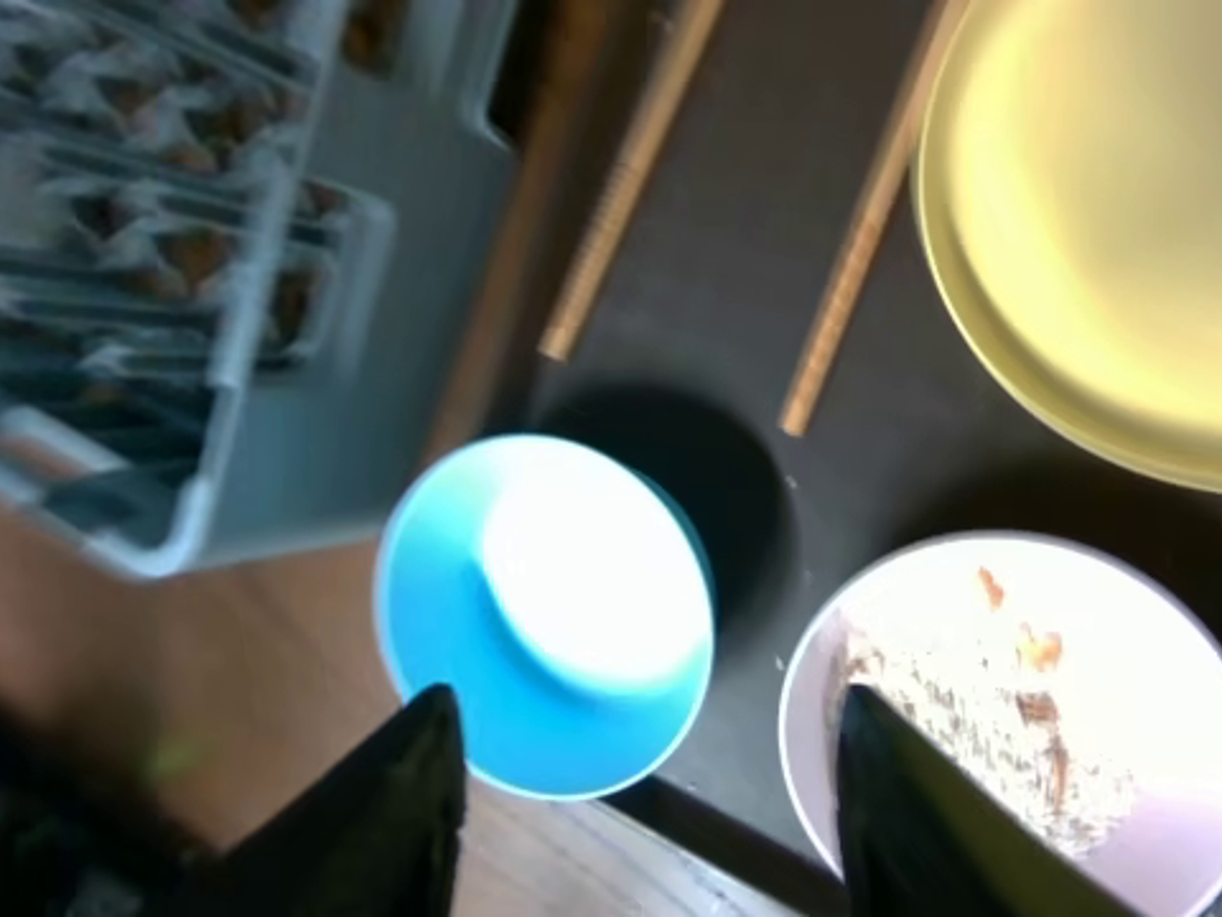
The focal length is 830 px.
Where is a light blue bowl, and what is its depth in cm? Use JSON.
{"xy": [576, 722], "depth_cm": 30.1}
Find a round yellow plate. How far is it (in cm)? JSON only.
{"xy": [1187, 169], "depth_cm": 23.7}
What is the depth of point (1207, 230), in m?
0.236
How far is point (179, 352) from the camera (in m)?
0.348
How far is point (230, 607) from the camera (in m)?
0.374
